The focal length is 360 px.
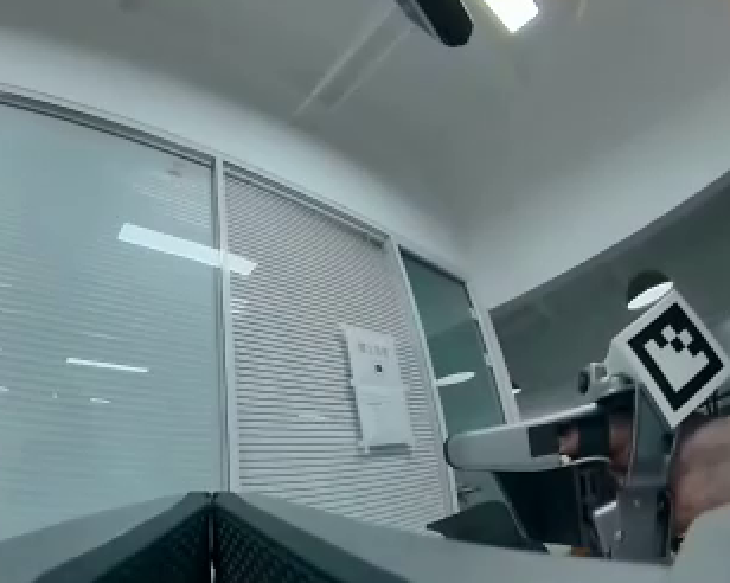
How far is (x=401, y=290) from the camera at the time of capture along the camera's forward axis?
197.4cm

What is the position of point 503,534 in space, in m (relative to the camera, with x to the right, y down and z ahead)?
(0.417, 0.617, 0.891)

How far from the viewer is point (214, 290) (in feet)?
3.505

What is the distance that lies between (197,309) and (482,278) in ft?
8.020

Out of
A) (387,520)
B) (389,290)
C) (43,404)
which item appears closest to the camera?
(43,404)

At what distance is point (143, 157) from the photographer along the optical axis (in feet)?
3.614

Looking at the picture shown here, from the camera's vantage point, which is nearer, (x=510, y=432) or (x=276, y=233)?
(x=510, y=432)

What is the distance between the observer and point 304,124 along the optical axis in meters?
2.150

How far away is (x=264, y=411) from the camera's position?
3.299 feet

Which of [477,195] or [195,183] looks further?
[477,195]

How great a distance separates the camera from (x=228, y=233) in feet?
4.068

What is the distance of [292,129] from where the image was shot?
2.013m

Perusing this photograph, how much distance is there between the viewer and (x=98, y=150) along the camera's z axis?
3.159 ft

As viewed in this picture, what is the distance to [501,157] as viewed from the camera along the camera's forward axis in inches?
126.68

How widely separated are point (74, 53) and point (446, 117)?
268.8cm

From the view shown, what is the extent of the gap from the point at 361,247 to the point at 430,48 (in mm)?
1679

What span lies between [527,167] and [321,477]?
9.715ft

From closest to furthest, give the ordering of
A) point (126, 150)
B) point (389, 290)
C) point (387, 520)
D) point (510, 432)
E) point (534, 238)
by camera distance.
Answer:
point (510, 432) → point (126, 150) → point (387, 520) → point (389, 290) → point (534, 238)

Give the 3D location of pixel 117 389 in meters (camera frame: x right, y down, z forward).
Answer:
(-0.581, 0.241, 0.697)

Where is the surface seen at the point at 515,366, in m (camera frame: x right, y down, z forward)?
(1.660, 0.768, 4.068)

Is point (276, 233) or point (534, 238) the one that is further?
point (534, 238)

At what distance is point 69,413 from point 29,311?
0.930 ft

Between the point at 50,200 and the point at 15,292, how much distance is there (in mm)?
338
